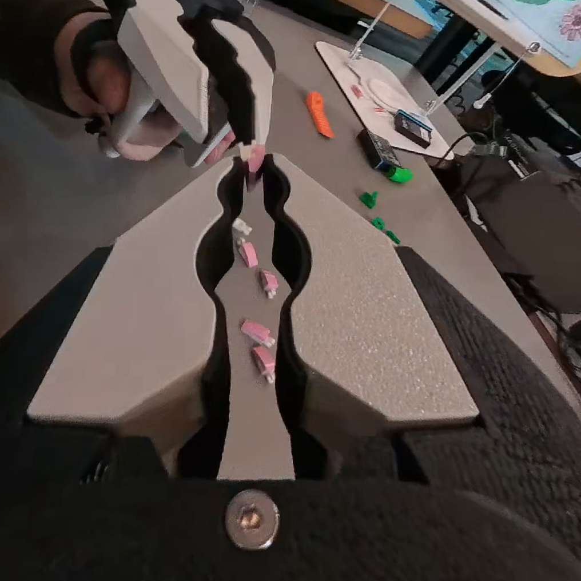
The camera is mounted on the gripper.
In camera coordinates, the spot at pixel x=16, y=74 has a depth of 248 mm.
From where the picture was taken, the spot at pixel x=52, y=192 is about 264 mm away.
Going straight from the spot at pixel x=100, y=317 to the spot at pixel x=321, y=8 covers 798 mm.
The spot at pixel x=465, y=261 is more remote from the camera than the spot at pixel x=375, y=275 by 397 mm.
